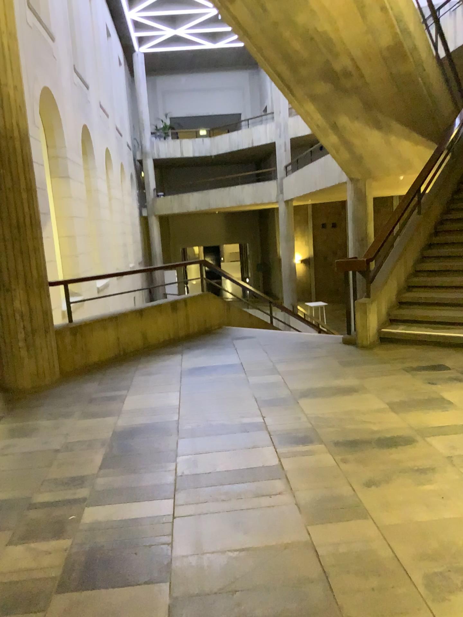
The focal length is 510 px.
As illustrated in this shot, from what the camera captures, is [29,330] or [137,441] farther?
[29,330]

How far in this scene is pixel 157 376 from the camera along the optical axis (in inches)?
186

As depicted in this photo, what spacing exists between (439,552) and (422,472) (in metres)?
0.67

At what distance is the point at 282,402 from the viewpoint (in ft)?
12.6

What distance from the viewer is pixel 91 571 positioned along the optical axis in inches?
82.0

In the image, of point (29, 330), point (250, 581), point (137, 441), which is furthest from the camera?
point (29, 330)

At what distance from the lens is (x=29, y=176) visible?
4.50 metres

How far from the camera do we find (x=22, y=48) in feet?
15.0

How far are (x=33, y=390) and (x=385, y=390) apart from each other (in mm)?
3060

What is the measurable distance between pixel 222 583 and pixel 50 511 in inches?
40.8

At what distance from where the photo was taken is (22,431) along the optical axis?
11.9 feet

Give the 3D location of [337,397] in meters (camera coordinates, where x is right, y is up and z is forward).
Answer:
(0.81, -0.72, 3.87)

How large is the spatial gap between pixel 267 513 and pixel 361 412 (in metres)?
1.38

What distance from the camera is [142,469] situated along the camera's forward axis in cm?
291

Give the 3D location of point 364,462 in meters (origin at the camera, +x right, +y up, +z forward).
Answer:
(0.74, -0.89, 2.84)

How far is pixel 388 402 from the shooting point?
12.1 ft

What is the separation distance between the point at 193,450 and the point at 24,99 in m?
3.43

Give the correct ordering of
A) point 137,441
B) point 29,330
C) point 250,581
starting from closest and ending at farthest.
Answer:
1. point 250,581
2. point 137,441
3. point 29,330

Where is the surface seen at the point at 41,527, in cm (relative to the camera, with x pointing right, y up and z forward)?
(-89, -106, 242)

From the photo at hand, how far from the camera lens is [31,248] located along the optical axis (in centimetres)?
455

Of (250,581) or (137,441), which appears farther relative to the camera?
(137,441)

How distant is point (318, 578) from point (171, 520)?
76 centimetres
